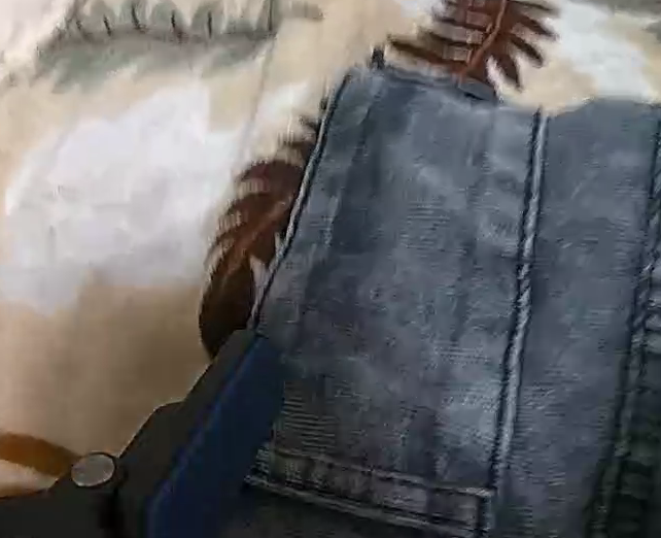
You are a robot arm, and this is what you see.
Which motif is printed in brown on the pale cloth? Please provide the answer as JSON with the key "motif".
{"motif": "leaves or fronds"}
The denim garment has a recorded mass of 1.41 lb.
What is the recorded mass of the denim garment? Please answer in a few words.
1.41 lb
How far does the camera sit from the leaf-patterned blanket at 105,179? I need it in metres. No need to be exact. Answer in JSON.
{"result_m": 0.21}
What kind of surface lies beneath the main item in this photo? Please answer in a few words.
A patterned fabric
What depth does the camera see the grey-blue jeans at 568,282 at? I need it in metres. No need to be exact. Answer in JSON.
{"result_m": 0.15}
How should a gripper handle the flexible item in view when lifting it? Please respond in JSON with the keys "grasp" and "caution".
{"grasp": "pinch a fold or an edge firmly", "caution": "avoid also catching the fabric underneath"}
